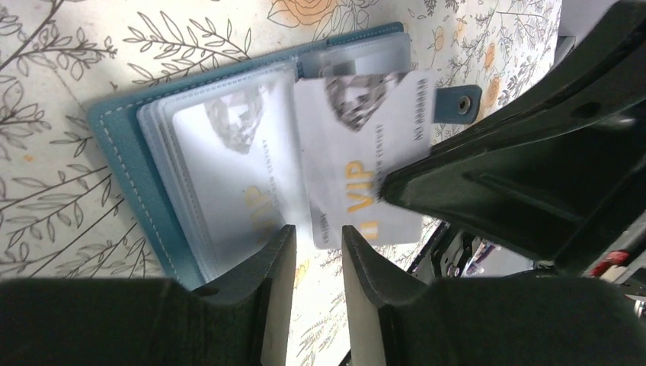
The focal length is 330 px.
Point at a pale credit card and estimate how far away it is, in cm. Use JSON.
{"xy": [364, 113], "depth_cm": 12.9}
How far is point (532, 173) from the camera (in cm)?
13.4
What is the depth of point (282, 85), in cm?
12.5
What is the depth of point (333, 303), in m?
0.215
